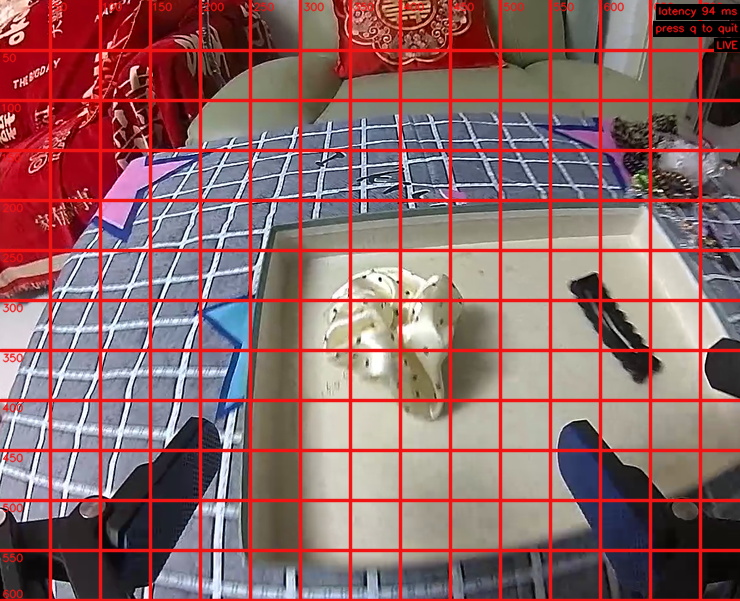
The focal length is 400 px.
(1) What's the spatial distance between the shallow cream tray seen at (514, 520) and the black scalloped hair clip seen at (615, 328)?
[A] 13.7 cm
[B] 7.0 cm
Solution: A
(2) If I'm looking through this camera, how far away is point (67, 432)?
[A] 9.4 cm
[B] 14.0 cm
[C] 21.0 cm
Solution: C
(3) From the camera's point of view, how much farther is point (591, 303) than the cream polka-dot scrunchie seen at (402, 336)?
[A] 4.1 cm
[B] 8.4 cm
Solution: A
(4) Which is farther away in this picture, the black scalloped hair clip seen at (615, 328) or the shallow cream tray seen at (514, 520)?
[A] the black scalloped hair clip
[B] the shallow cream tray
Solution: A
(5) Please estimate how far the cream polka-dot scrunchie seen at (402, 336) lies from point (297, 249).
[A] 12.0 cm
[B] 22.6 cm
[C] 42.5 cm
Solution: A
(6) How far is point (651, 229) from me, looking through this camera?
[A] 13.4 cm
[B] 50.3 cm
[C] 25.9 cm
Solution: C
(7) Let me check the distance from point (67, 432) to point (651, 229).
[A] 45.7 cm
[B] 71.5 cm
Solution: A
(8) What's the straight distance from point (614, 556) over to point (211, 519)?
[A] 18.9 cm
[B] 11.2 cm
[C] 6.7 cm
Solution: A
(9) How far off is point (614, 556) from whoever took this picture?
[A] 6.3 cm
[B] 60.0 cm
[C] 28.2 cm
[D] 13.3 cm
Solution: A
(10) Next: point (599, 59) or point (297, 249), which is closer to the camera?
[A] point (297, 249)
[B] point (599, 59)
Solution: A
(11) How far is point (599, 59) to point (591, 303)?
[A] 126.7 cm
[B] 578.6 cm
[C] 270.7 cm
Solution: A
